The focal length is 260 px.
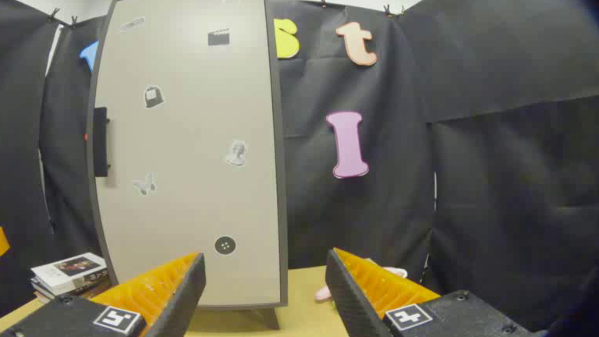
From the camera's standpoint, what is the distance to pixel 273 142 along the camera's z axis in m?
0.447

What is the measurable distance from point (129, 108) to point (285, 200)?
0.362 m

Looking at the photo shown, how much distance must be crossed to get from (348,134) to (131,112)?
877mm

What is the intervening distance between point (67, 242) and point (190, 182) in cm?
100.2

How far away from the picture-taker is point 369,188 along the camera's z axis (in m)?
1.133

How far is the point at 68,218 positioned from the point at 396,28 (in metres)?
1.961

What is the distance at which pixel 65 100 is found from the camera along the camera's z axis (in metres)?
0.730

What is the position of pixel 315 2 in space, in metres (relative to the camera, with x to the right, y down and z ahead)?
(0.127, -0.971, 1.038)

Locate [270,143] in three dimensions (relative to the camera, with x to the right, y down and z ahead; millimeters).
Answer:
(-52, -50, 447)

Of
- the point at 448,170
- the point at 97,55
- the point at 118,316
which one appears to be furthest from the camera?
the point at 448,170

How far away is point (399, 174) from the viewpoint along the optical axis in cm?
112.9

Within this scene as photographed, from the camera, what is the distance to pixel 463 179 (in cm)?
96.5

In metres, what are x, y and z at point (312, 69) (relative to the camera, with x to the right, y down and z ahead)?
(0.072, -0.511, 1.060)

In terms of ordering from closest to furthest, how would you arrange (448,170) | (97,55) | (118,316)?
(118,316), (97,55), (448,170)

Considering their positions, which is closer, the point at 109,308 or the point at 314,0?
the point at 109,308

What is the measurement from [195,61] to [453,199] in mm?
1197

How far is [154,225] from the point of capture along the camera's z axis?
40.8 cm

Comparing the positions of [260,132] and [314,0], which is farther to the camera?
[314,0]

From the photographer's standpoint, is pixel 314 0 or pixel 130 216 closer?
pixel 130 216

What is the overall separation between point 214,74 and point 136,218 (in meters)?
0.352

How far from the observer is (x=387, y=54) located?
106.4 cm

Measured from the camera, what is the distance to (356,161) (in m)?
1.088

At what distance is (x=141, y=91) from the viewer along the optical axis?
0.384 metres
